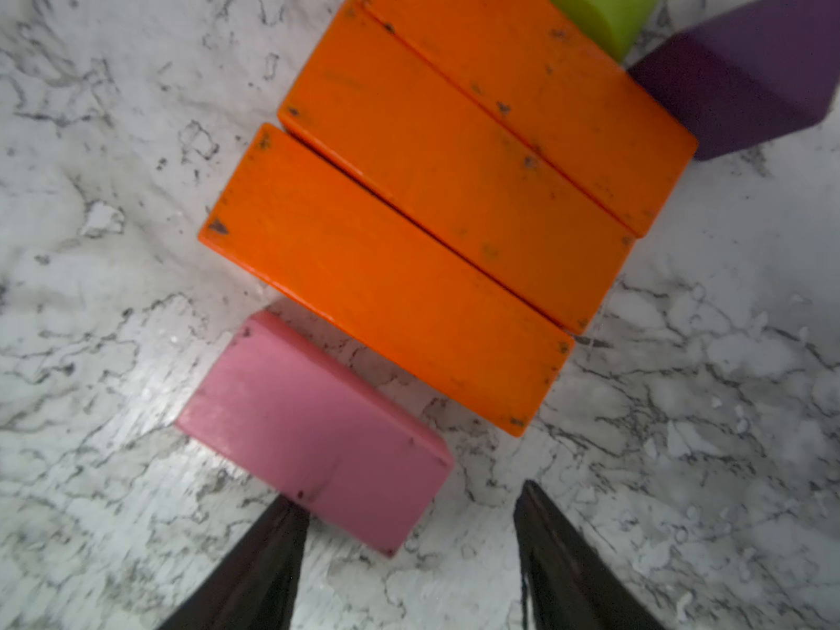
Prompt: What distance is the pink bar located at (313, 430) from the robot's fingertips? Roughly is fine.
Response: 0.04 metres

